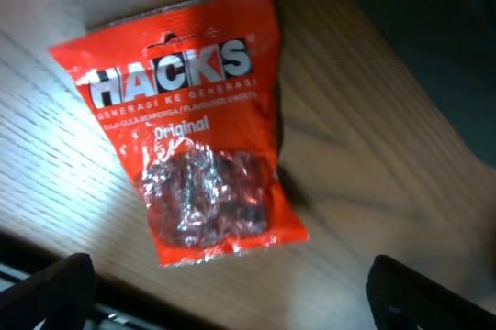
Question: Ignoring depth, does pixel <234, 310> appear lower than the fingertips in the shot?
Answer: yes

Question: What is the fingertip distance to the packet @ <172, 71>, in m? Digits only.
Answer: 0.103

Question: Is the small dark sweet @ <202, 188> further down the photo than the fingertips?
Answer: no

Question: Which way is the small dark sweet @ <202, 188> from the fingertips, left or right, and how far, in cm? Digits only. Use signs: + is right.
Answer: -1.4

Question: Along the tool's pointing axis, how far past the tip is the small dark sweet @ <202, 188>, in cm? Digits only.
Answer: 7.9

